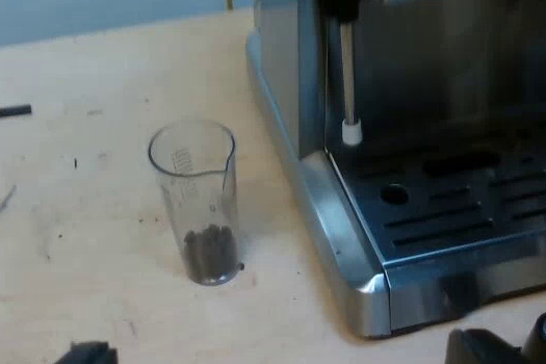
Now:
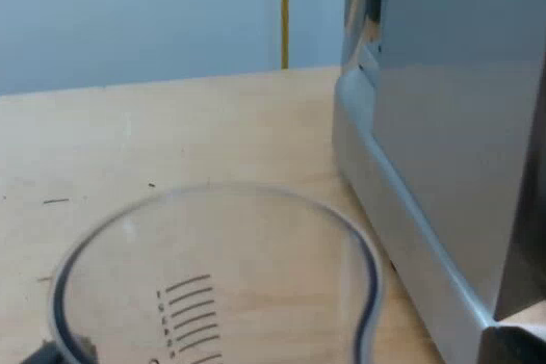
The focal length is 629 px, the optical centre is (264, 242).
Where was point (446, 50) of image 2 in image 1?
[278, 48]
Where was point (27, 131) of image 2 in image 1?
[64, 66]
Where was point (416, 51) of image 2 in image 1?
[271, 42]
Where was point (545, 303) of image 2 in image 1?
[317, 152]
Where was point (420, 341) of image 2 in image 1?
[285, 174]
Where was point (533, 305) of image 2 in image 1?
[312, 153]
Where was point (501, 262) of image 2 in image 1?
[298, 137]
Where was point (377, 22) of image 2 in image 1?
[262, 10]
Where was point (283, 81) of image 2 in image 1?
[221, 21]
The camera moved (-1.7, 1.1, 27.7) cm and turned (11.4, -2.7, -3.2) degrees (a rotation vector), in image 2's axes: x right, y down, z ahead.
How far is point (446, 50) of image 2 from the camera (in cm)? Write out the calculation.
Same point in image 1: (278, 48)
Lens distortion: small
Corrected for the turn = (278, 48) rotated by (-11.4, 2.7, 3.2) degrees = (314, 180)
Disparity in x = 314 - 446 = -132 px
Pixels from centre = 314 - 264 = 50 px
Depth = (focal length * move right - pixels from centre * move ahead) / disparity = (629 * (-1.7) - 50 * 27.7) / (-132) = (-1069.3 - 1385) / (-132) = -2454.3 / (-132) = 18.6 cm
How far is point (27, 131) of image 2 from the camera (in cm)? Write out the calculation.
Same point in image 1: (64, 66)
Lens distortion: small
Corrected for the turn = (64, 66) rotated by (-11.4, 2.7, 3.2) degrees = (109, 187)
Disparity in x = 109 - 27 = 82 px
Pixels from centre = 109 - 264 = -155 px
Depth = (focal length * move right - pixels from centre * move ahead) / disparity = (629 * (-1.7) - (-155) * 27.7) / 82 = (-1069.3 - (-4293.5)) / 82 = 3224.2 / 82 = 39.3 cm
